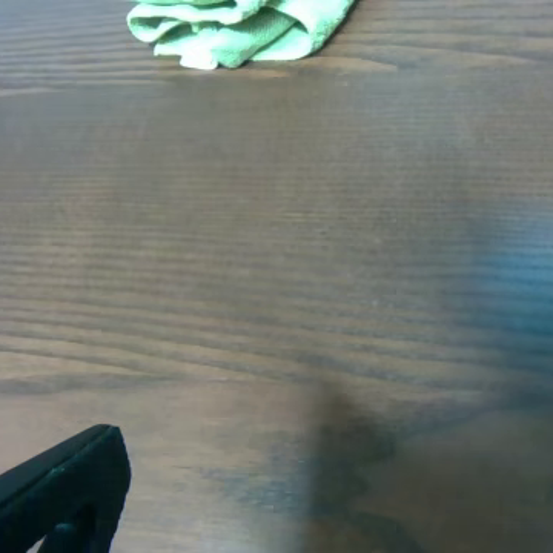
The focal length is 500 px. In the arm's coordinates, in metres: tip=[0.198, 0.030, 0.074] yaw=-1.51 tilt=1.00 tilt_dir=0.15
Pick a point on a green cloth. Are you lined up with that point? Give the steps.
Green cloth: pixel (226, 33)
Where the gripper would land if lowered vertically: (381, 506)
Error right in the image: about -0.079 m
Error up in the image: about 0.245 m
Image right, in the arm's axes = (cos(yaw), sin(yaw)) = (cos(-1.51), sin(-1.51)) = (0.061, -0.998)
Image up, in the arm's axes = (-sin(yaw), cos(yaw)) = (0.998, 0.061)
Move = error right * image right + error up * image up = -0.079 * (0.061, -0.998) + 0.245 * (0.998, 0.061) = (0.240, 0.094) m
Target = tip + move = (0.198, 0.030) + (0.240, 0.094) = (0.438, 0.124) m
Distance to move = sqrt(0.240^2 + 0.094^2) = 0.258 m
Lined up (within 0.02 m)? 0.258 >= 0.02, so no
